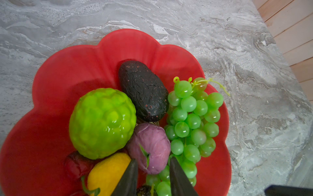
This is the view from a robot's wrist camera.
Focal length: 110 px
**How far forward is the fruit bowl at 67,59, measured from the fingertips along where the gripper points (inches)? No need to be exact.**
3 inches more.

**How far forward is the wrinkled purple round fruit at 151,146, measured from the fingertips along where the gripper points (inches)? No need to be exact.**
1 inch more.

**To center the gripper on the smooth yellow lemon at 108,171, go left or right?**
I'd say left.

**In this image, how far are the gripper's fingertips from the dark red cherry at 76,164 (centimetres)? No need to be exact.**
It measures 8 centimetres.

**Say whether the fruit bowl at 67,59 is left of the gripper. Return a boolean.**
true

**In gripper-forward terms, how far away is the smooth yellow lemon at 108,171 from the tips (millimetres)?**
That'd be 9 millimetres.

